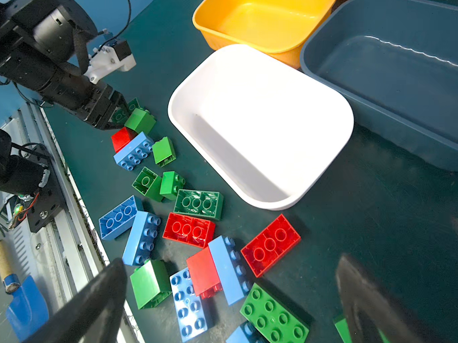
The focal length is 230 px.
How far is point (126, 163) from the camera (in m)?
0.385
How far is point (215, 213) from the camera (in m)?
0.295
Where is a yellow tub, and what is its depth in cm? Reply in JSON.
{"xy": [264, 10], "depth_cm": 47.6}
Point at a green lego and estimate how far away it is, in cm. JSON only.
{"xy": [282, 328], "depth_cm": 22.1}
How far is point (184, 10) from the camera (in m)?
0.593
